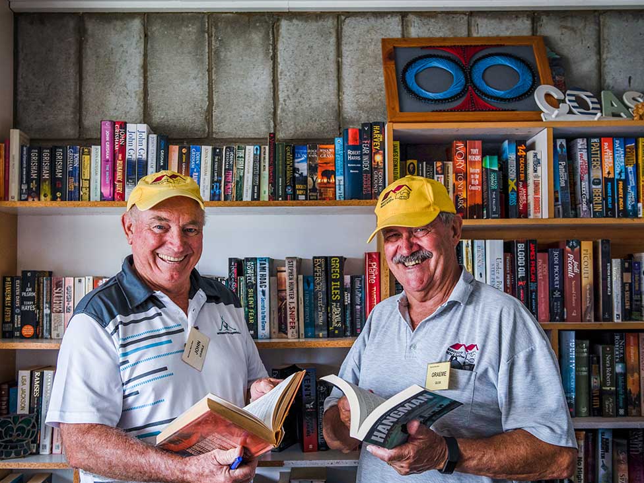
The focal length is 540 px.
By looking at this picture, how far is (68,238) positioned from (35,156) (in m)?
0.40

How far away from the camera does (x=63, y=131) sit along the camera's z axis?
99.5 inches

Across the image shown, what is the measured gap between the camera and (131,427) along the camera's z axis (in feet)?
4.79

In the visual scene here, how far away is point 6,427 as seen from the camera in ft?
7.02

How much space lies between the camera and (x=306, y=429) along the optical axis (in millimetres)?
2210

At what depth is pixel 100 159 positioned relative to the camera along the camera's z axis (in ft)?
7.50

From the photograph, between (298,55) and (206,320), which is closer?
(206,320)

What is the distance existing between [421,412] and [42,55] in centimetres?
240

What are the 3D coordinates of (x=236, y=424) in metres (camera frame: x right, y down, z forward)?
(-0.18, 0.38, 1.12)

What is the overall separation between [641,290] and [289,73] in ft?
5.98

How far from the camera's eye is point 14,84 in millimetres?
2530

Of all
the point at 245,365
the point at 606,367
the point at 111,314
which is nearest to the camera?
the point at 111,314

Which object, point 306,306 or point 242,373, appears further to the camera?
point 306,306

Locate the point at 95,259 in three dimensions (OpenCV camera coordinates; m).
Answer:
(-1.05, 0.08, 2.48)

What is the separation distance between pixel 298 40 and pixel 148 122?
0.81 m

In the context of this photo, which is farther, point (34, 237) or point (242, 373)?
point (34, 237)

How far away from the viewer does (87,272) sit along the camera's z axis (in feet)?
8.10

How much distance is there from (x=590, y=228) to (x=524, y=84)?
0.71m

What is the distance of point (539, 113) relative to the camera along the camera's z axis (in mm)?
2337

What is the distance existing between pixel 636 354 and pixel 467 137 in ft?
3.79

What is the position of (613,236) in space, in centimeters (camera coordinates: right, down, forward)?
(134, -2, 251)

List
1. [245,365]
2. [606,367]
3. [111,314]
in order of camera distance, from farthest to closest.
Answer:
[606,367] > [245,365] > [111,314]

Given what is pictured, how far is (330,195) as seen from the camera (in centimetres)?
230
